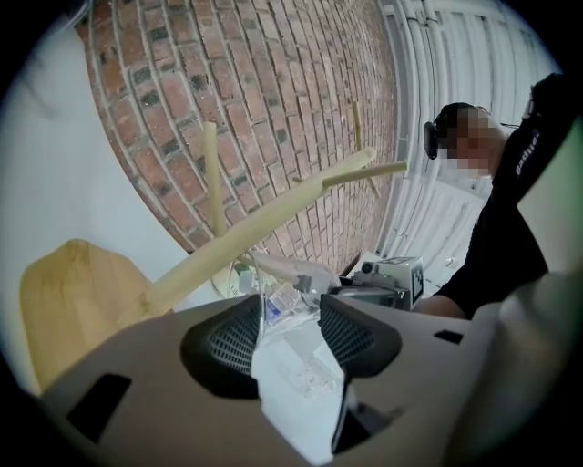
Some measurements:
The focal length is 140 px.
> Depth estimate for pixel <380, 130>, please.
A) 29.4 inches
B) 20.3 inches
A)
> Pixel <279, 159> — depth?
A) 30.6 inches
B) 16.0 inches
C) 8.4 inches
B)
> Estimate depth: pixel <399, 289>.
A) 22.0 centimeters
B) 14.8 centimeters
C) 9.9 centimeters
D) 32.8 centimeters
B)
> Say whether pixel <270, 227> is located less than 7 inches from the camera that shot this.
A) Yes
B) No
A)
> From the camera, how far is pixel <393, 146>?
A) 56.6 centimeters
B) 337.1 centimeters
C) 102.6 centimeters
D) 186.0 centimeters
C)
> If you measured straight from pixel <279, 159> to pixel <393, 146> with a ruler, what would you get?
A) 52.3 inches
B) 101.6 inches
A)
